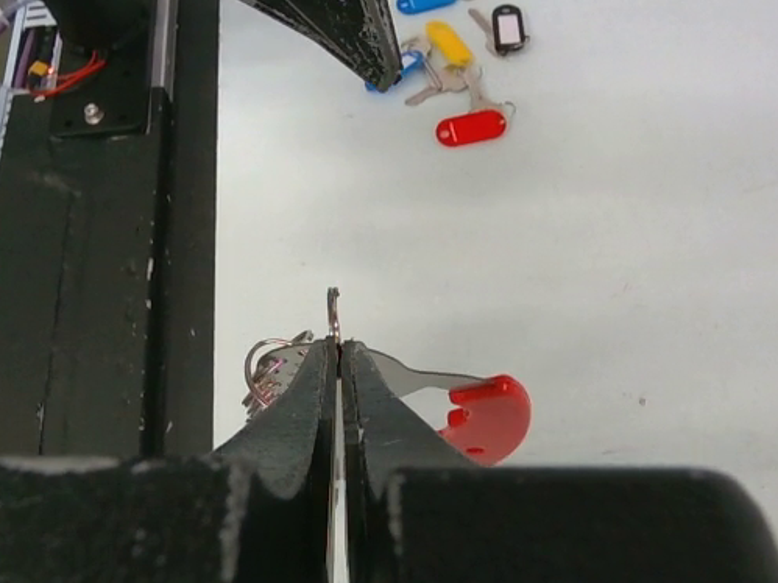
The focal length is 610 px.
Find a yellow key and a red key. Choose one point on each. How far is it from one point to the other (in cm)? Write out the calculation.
Yellow key: pixel (440, 31), depth ≈ 45.4 cm
Red key: pixel (479, 125), depth ≈ 42.2 cm
Difference in the image plane ≈ 8.1 cm
Depth difference = 45.4 - 42.2 = 3.2 cm
Total distance = sqrt(difference in the image plane^2 + depth difference^2) = sqrt(8.1^2 + 3.2^2) = 8.7 cm
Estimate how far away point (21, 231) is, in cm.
41.4
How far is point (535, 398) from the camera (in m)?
0.350
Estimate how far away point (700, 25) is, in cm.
45.0
